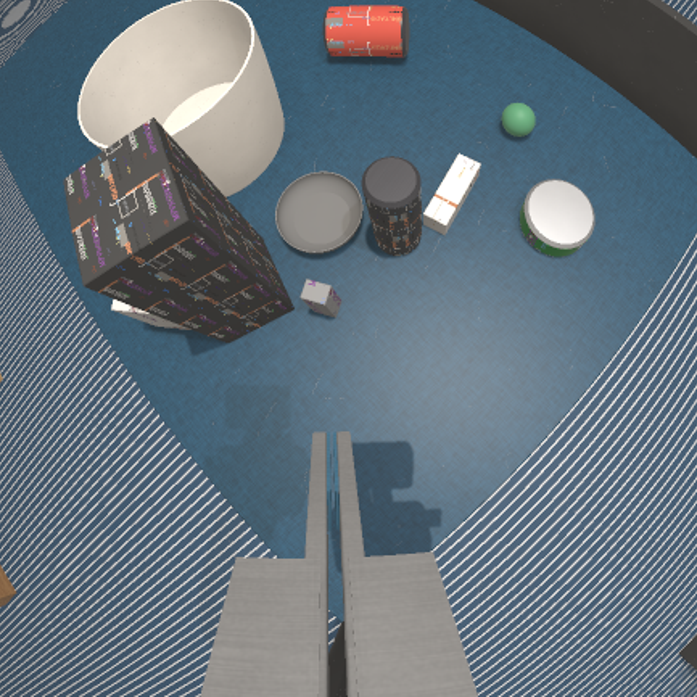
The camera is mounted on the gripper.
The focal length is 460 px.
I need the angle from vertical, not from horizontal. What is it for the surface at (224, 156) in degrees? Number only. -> 5
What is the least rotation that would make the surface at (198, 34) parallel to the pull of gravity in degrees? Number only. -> 4
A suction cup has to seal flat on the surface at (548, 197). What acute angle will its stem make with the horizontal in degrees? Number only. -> 90
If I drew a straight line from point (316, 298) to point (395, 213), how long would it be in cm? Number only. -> 12
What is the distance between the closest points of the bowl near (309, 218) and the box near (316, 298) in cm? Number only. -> 4
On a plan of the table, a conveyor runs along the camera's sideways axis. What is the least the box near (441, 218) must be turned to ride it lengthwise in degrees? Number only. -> 58
